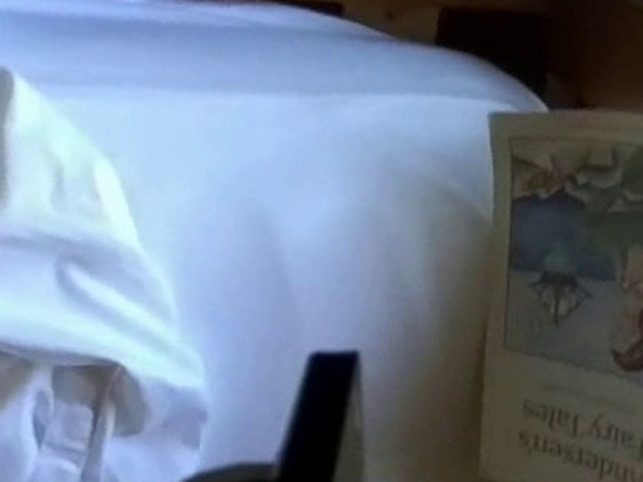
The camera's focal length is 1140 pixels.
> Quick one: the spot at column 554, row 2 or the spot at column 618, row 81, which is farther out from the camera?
the spot at column 554, row 2
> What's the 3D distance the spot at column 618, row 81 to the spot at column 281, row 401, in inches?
11.3 inches
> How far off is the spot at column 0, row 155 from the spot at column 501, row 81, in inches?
12.3 inches
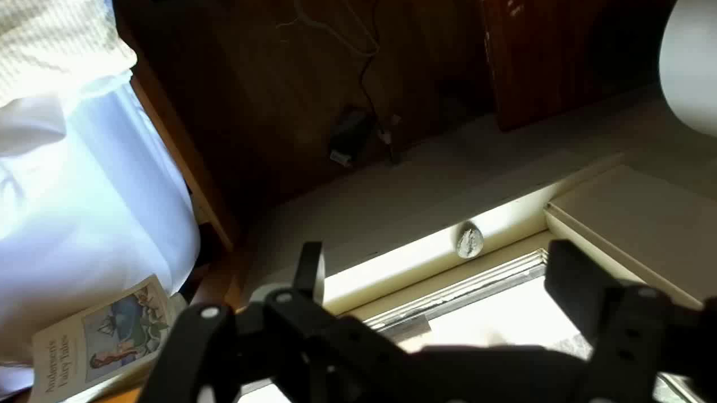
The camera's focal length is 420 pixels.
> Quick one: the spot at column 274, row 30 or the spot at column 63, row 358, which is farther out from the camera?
the spot at column 274, row 30
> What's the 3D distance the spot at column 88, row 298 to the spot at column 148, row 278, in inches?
3.3 inches
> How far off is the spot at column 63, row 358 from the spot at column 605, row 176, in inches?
36.0 inches
